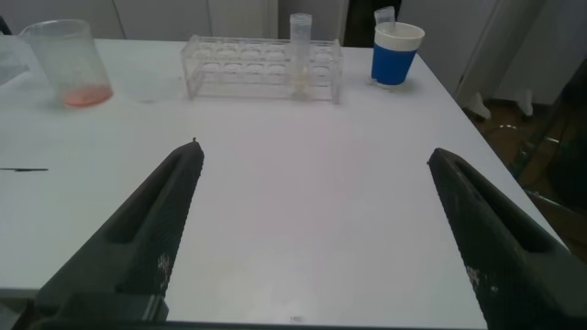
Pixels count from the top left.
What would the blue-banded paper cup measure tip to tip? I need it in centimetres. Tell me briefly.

10.4 centimeters, roughly.

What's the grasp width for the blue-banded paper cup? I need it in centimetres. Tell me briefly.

Around 6.4 centimeters, I'd say.

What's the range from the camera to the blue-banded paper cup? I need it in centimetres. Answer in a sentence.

The camera is 45.5 centimeters from the blue-banded paper cup.

